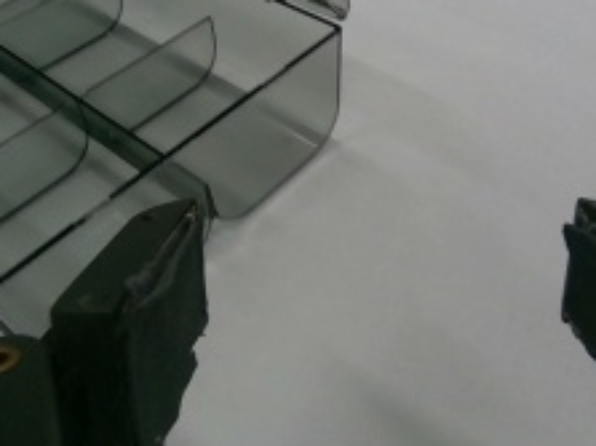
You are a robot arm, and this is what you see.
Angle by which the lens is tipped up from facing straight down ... 38°
